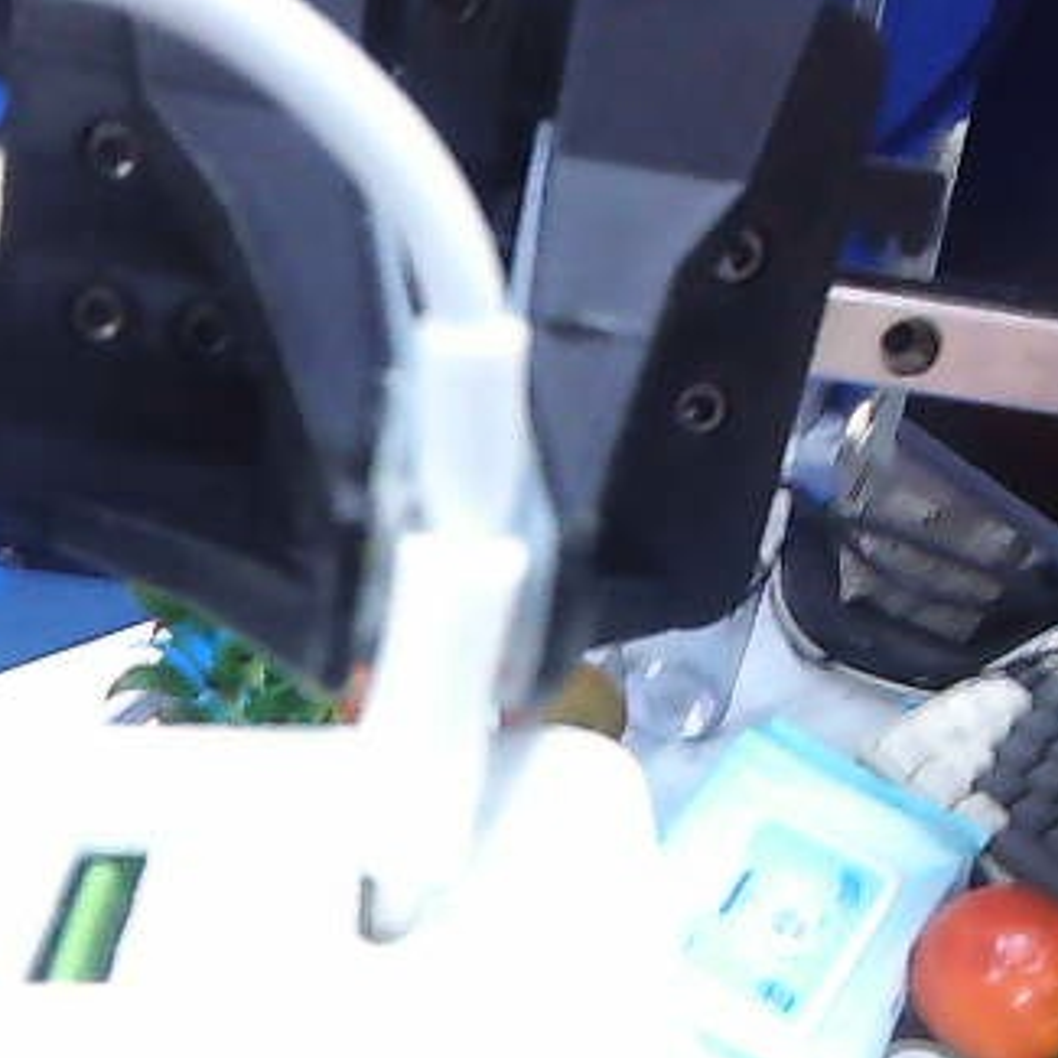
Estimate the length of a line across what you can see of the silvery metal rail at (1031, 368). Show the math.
Physical span: about 1.2 cm
Edge pixels: (1025, 410), (1040, 310)
Span in the image = sqrt((1040 - 1025)^2 + (410 - 310)^2) = 101 px
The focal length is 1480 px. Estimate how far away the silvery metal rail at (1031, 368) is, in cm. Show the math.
Distance = focal length * physical span / span in the image = 1480 * 1.2 / 101 = 17.6 cm
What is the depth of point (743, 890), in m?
0.650
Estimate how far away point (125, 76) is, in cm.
13.8
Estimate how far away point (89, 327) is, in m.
0.149
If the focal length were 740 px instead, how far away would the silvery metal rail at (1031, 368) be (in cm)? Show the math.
Distance = focal length * physical span / span in the image = 740 * 1.2 / 101 = 8.8 cm
